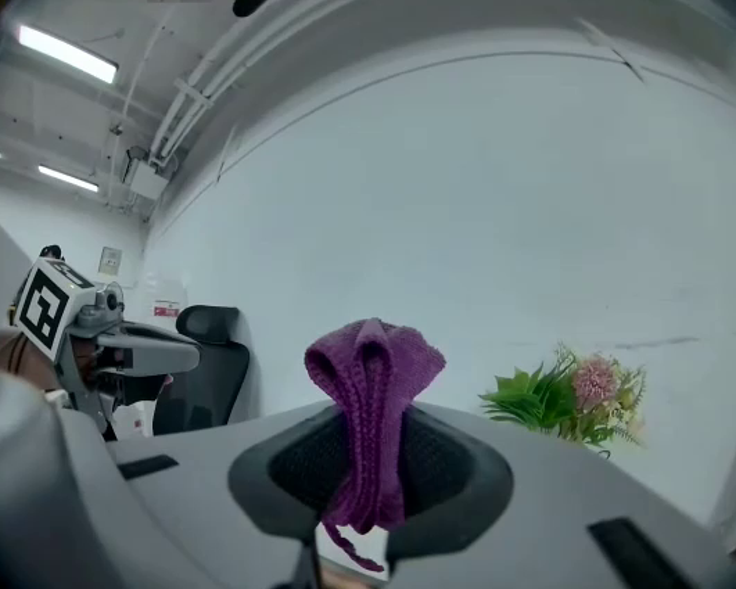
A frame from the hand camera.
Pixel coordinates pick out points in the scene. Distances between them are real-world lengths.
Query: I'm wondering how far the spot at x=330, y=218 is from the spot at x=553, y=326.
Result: 682 millimeters
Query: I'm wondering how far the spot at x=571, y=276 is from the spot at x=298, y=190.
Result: 921 millimeters
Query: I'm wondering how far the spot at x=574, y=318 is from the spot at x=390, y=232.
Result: 487 millimeters
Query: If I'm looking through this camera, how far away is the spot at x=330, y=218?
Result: 668 millimeters
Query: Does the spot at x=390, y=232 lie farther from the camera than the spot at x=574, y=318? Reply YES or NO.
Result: YES
